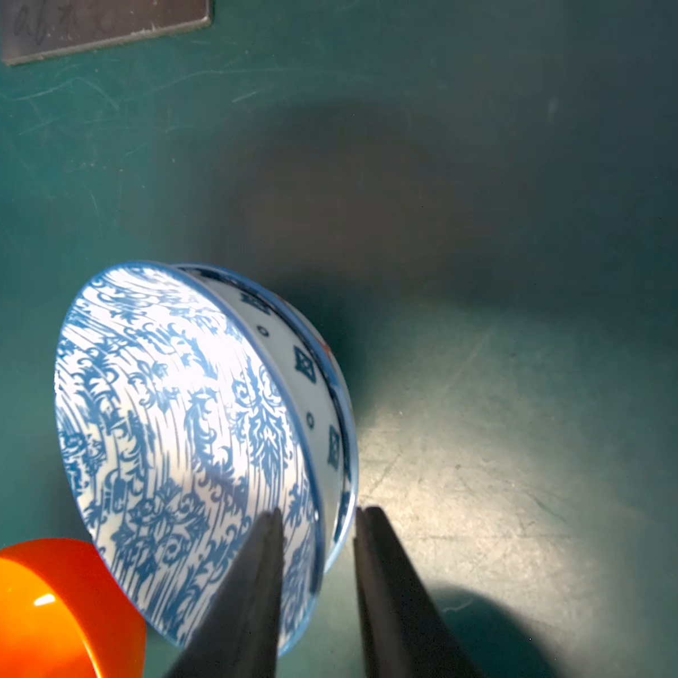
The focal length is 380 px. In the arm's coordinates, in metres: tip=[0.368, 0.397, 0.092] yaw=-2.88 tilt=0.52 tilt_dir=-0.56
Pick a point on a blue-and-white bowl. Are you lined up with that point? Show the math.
Blue-and-white bowl: at (179, 433)
Spot straight below the gripper: (328, 545)
Offset right in the image ≈ -0.077 m
Offset up in the image ≈ 0.004 m
Image right, in the arm's axes = (cos(yaw), sin(yaw)) = (cos(-2.88), sin(-2.88)) = (-0.966, -0.259)
Image up, in the arm's axes = (-sin(yaw), cos(yaw)) = (0.259, -0.966)
Move = offset right × image right + offset up × image up = -0.077 × (-0.966, -0.259) + 0.004 × (0.259, -0.966) = (0.075, 0.016) m
New position = tip + move = (0.368, 0.397) + (0.075, 0.016) = (0.443, 0.413) m
Distance to move = √(0.075² + 0.016²) = 0.077 m
Lined up (within 0.02 m)? 0.077 ≥ 0.02, so no
